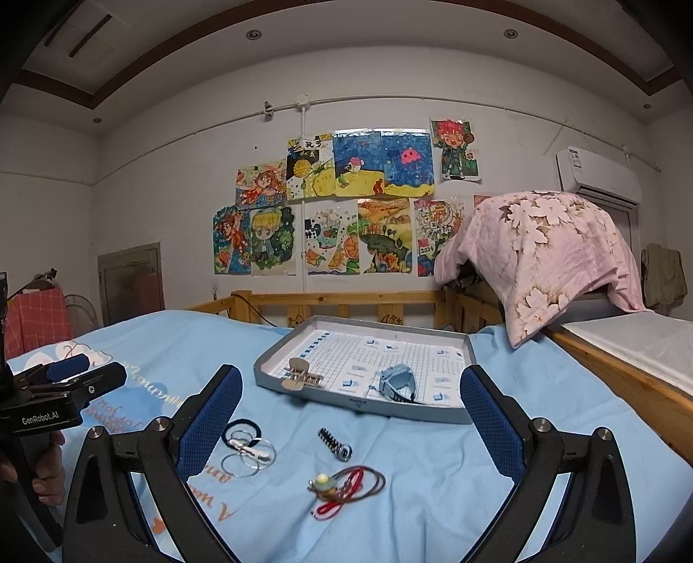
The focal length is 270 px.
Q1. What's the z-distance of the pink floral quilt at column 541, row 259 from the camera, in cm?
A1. 44.7cm

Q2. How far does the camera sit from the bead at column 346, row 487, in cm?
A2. 21.0cm

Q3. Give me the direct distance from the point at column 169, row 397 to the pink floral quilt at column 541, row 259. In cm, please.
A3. 73.2cm

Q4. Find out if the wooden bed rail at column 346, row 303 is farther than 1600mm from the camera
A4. no

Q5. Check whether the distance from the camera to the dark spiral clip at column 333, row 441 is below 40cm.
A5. yes

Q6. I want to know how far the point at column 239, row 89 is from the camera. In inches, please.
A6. 48.8in

